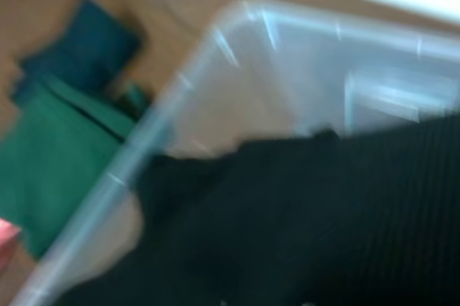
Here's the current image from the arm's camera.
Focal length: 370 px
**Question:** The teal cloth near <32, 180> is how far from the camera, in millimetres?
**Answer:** 363 millimetres

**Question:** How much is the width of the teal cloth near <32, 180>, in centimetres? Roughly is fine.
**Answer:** 10 centimetres

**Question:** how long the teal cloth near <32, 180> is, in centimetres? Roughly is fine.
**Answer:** 15 centimetres

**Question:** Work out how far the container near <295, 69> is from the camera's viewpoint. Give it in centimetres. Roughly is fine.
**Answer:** 27 centimetres

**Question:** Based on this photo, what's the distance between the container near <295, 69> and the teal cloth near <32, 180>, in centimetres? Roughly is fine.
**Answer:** 28 centimetres

